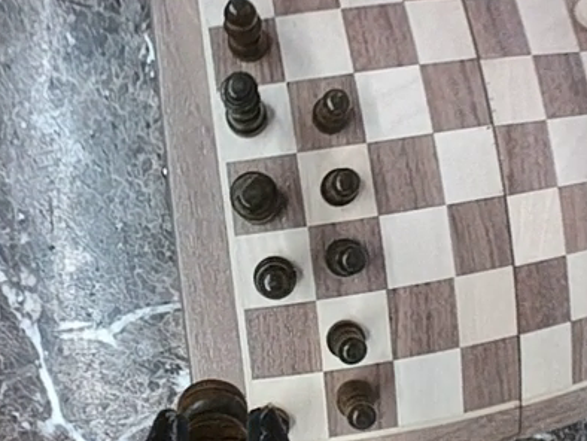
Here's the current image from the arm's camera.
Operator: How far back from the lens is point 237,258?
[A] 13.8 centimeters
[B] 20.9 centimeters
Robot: B
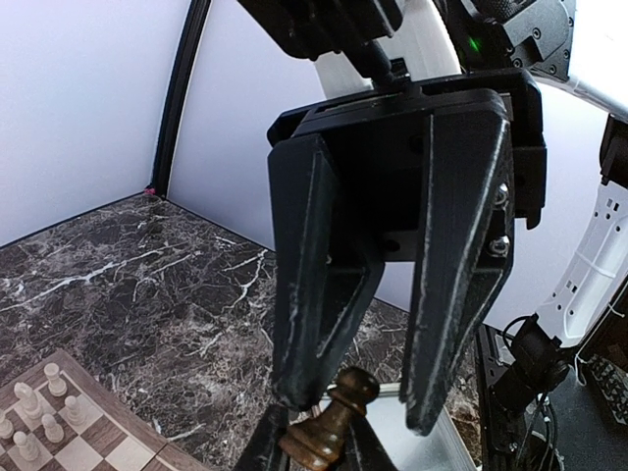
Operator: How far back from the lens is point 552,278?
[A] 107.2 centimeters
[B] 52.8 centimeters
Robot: B
